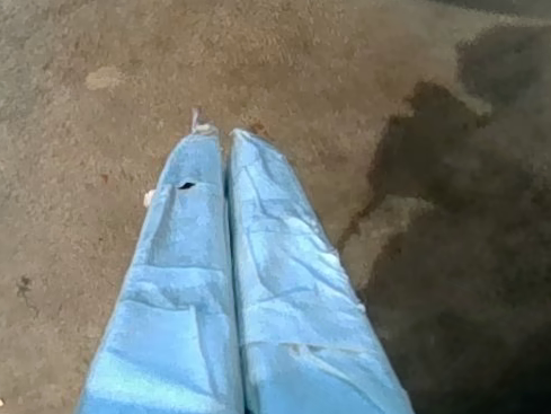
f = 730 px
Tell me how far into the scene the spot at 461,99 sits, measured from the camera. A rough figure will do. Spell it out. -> Five hundred ninety-seven millimetres.
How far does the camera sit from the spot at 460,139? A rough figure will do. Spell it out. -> Six hundred millimetres.
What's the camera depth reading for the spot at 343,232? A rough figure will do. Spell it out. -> Five hundred ninety-one millimetres.
